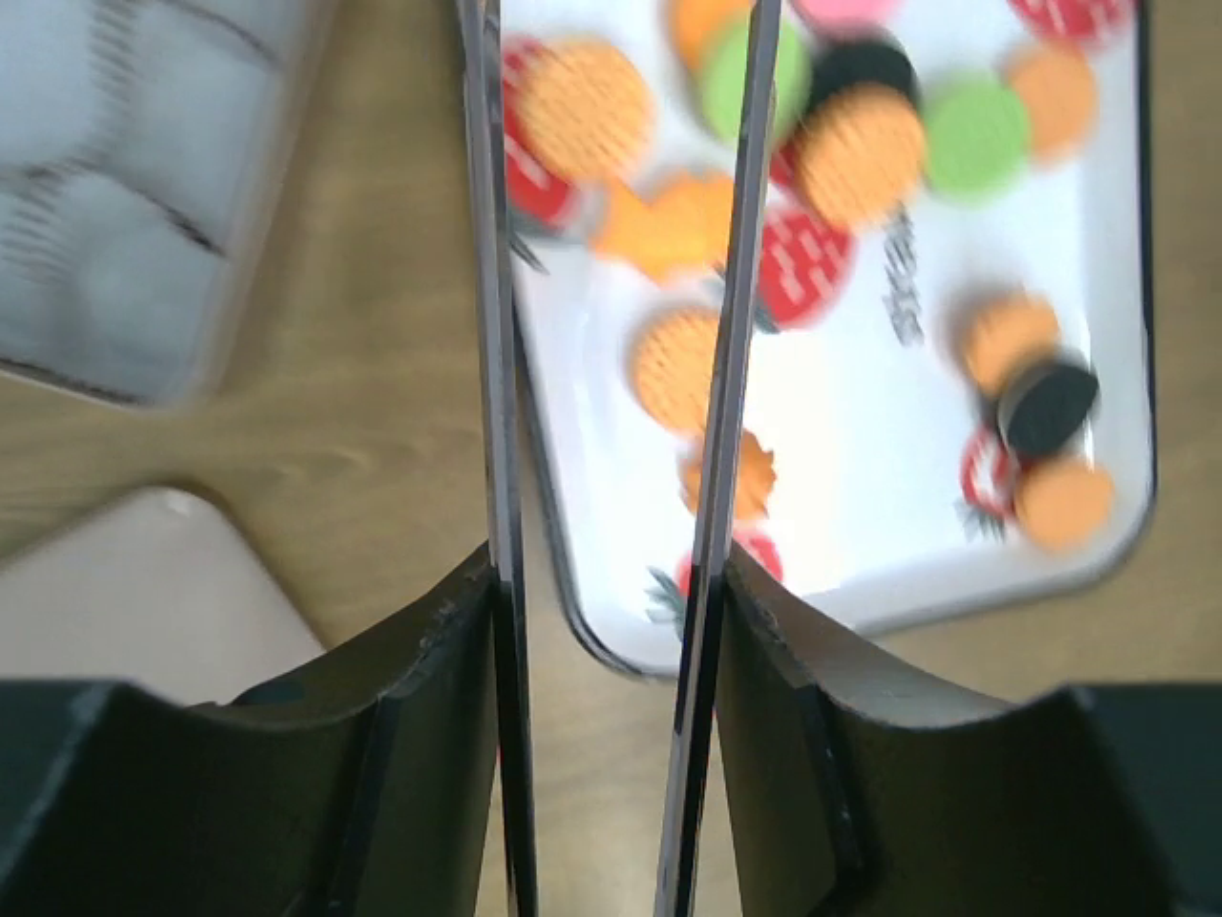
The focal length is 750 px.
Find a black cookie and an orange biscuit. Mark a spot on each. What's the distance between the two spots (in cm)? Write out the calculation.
Black cookie: pixel (1045, 405), depth ≈ 30.5 cm
Orange biscuit: pixel (587, 113), depth ≈ 26.8 cm
Gap across the image ≈ 21.4 cm
Depth gap = 30.5 - 26.8 = 3.7 cm
Total distance = sqrt(gap across the image^2 + depth gap^2) = sqrt(21.4^2 + 3.7^2) = 21.7 cm
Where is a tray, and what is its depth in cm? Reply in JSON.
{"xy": [888, 526], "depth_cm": 32.9}
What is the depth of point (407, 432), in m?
0.295
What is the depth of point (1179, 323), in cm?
33.3
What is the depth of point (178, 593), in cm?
29.1
